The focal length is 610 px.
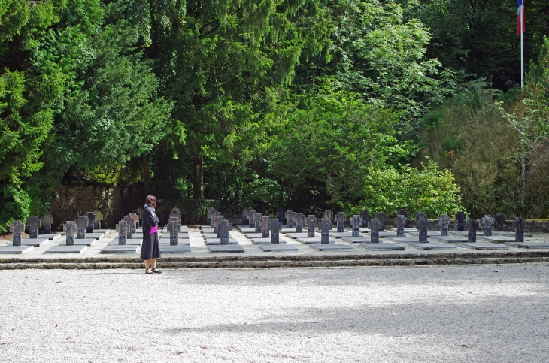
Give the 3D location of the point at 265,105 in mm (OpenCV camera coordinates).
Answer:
(-418, -3375, 26906)

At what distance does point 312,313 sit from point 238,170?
19560 millimetres

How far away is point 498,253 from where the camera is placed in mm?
13711

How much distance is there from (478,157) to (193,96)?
12.2 m

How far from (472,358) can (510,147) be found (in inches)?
761

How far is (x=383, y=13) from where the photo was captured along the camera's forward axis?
34.2 m

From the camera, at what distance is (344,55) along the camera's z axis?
3142cm

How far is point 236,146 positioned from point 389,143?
7.08m

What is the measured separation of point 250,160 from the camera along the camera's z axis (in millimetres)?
26906

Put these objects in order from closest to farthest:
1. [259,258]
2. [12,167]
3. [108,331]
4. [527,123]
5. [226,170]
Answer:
[108,331] → [259,258] → [12,167] → [527,123] → [226,170]

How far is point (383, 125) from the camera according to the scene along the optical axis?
26.0 meters

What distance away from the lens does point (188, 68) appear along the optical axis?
84.6ft

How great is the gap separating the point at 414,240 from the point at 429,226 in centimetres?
481

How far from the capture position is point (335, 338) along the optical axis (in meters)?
6.32

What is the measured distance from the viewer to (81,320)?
7242 millimetres

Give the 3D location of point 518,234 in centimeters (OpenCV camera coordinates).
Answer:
(657, 142, 1631)

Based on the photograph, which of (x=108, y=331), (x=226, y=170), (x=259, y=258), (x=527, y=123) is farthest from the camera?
(x=226, y=170)

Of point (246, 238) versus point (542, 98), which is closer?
point (246, 238)

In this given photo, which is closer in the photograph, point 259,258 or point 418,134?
point 259,258

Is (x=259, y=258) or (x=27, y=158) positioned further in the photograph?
(x=27, y=158)

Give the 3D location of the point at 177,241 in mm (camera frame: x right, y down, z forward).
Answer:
(-2543, 1583, 15938)

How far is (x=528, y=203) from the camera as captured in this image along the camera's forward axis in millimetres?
22391

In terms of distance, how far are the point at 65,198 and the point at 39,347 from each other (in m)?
19.2
